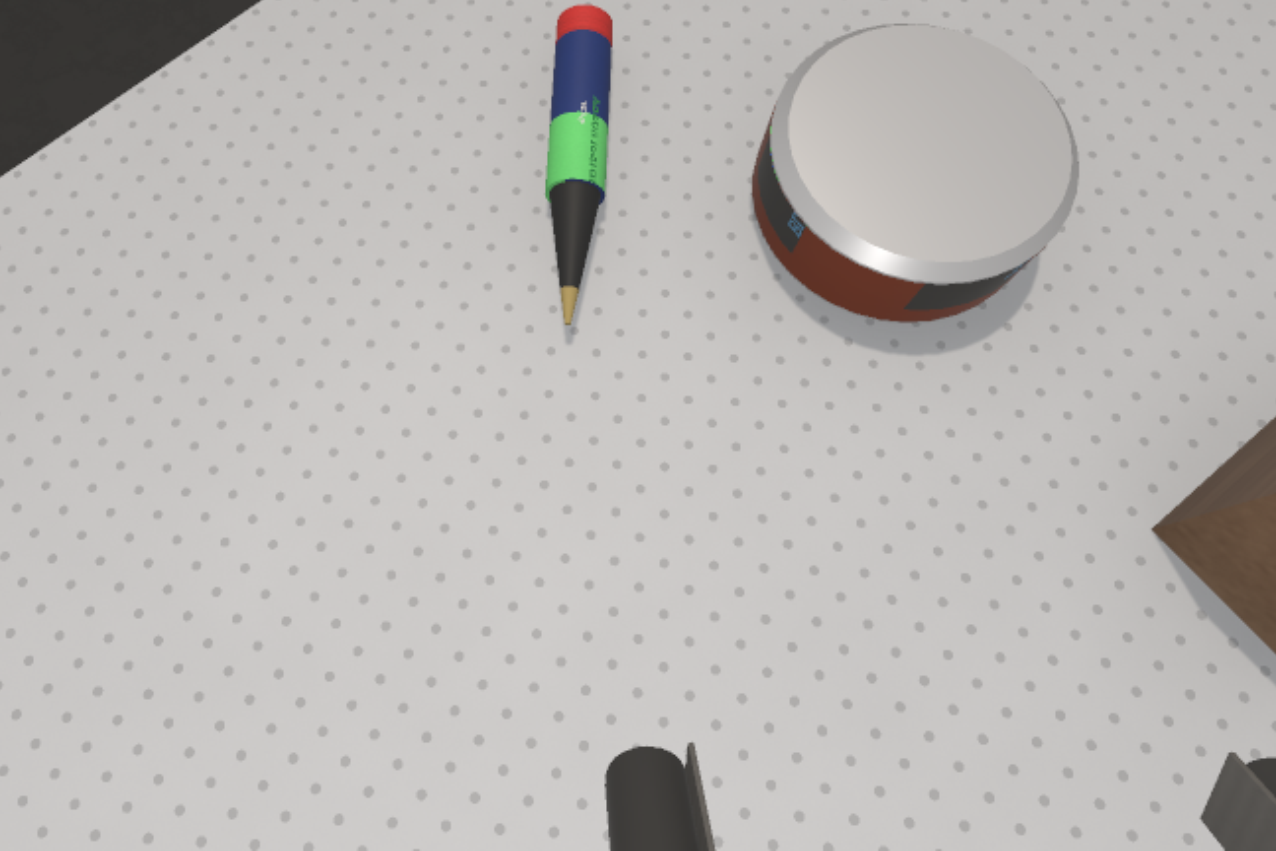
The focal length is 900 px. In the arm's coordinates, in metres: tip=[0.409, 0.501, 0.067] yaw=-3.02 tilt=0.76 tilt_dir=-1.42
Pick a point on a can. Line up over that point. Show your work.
Can: at (912, 172)
Going straight down, the gripper lands at: (761, 741)
Error right in the image ≈ 0.044 m
Error up in the image ≈ 0.147 m
Image right, in the arm's axes = (cos(yaw), sin(yaw)) = (cos(-3.02), sin(-3.02)) = (-0.993, -0.121)
Image up, in the arm's axes = (-sin(yaw), cos(yaw)) = (0.121, -0.993)
Move = error right × image right + error up × image up = 0.044 × (-0.993, -0.121) + 0.147 × (0.121, -0.993) = (-0.026, -0.151) m
Goal = tip + move = (0.409, 0.501) + (-0.026, -0.151) = (0.383, 0.350) m
Distance to move = √((-0.026)² + (-0.151)²) = 0.153 m
Lined up before moving (within 0.02 m)? 0.153 ≥ 0.02, so no
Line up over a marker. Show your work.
Marker: at (577, 140)
Going straight down, the gripper lands at: (761, 741)
Error right in the image ≈ -0.047 m
Error up in the image ≈ 0.168 m
Image right, in the arm's axes = (cos(yaw), sin(yaw)) = (cos(-3.02), sin(-3.02)) = (-0.993, -0.121)
Image up, in the arm's axes = (-sin(yaw), cos(yaw)) = (0.121, -0.993)
Move = error right × image right + error up × image up = -0.047 × (-0.993, -0.121) + 0.168 × (0.121, -0.993) = (0.067, -0.161) m
Goal = tip + move = (0.409, 0.501) + (0.067, -0.161) = (0.476, 0.340) m
Distance to move = √(0.067² + (-0.161)²) = 0.174 m
Lined up before moving (within 0.02 m)? 0.174 ≥ 0.02, so no
